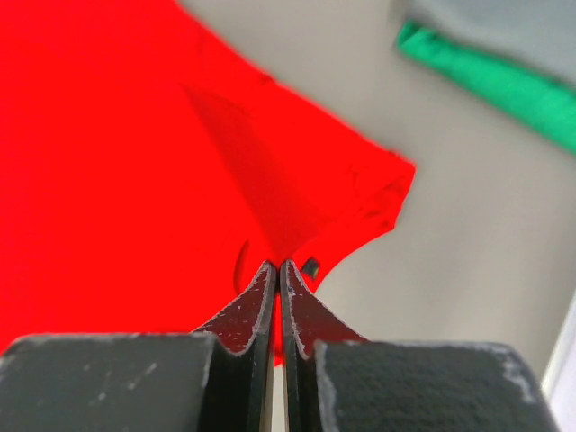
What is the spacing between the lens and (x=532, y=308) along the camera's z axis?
1.093 ft

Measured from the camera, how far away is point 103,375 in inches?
1.22

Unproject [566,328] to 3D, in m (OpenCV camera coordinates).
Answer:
(0.268, 0.106, 0.336)

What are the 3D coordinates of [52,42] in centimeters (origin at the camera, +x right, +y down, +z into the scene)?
(-19.2, -14.4, 28.4)

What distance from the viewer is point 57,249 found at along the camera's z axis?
11.79 inches

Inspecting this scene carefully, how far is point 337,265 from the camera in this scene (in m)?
0.322

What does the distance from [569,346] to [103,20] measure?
0.513 metres

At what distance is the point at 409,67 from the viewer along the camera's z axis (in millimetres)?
318

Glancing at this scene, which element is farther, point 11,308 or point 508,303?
point 508,303

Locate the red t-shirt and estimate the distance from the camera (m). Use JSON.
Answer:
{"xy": [117, 162], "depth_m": 0.302}

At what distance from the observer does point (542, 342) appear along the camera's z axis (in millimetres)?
335

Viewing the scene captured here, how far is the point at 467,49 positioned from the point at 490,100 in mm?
52

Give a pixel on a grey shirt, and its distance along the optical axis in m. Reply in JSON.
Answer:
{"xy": [504, 22], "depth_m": 0.274}

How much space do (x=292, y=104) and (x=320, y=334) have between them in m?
0.264

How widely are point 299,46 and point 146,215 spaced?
202 millimetres

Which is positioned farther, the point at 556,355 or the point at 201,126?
the point at 556,355

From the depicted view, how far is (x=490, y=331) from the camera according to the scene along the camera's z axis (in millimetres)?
332

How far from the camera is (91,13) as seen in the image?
286mm

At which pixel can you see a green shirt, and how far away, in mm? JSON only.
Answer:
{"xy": [504, 85], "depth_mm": 298}

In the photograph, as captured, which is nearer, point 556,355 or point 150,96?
point 150,96
